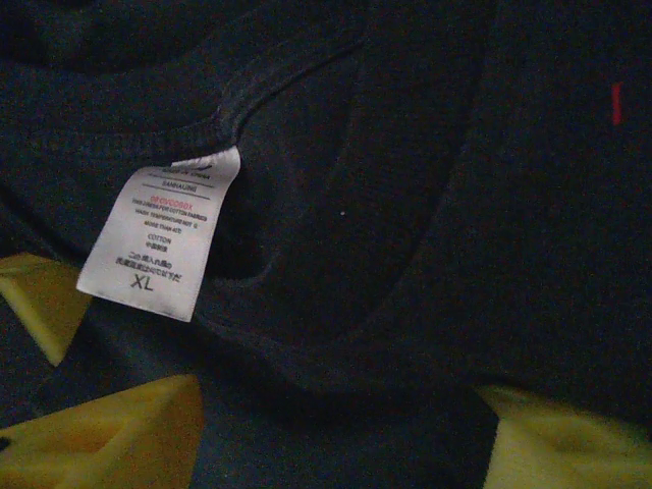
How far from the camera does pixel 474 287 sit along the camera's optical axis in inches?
3.04

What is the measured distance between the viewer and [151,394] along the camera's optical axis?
0.08 m

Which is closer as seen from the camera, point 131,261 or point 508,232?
point 508,232

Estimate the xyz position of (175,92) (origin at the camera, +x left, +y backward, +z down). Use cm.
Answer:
(3.9, -10.7, -4.1)

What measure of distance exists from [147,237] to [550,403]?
0.323ft

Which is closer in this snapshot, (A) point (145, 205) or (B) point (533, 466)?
(B) point (533, 466)

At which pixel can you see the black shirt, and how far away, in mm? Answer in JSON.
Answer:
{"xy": [428, 204], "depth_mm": 79}

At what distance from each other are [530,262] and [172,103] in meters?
0.10

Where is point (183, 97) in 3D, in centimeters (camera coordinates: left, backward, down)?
(3.7, -10.7, -4.0)

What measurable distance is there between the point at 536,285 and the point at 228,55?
87mm

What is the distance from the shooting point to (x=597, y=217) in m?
0.07

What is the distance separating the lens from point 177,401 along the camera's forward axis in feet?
0.26

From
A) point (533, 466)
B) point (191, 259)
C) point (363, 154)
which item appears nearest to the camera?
point (533, 466)

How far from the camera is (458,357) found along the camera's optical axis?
0.272 ft

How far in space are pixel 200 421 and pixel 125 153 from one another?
7.8cm

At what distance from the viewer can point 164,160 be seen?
0.375 ft

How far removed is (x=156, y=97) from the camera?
0.11 meters

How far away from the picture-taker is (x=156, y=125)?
0.369ft
